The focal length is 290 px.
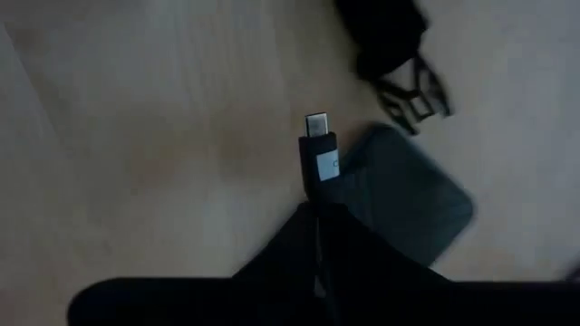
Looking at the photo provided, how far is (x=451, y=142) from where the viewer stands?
13.5cm

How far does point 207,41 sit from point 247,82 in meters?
0.020

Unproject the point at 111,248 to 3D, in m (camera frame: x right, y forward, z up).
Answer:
(-0.075, 0.122, -0.035)

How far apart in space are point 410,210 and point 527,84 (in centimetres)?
7.9

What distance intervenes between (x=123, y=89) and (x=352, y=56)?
86 mm

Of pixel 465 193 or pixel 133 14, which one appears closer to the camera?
pixel 133 14

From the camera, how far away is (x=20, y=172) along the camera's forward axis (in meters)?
0.107

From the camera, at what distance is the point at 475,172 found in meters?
0.143

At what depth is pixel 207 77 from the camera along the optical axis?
0.108 metres

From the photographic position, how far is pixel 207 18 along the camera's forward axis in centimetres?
10.1

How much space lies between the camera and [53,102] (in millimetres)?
101

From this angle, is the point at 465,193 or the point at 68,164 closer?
the point at 68,164

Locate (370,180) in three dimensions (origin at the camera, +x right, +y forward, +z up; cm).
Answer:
(3.5, 13.3, -0.7)

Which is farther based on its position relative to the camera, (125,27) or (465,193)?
(465,193)

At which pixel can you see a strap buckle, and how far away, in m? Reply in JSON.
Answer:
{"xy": [413, 93], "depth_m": 0.125}

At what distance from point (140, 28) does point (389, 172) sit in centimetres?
11.3

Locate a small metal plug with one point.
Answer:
(316, 144)

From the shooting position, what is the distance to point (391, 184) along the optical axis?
13.5 centimetres

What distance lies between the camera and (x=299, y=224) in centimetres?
8.4
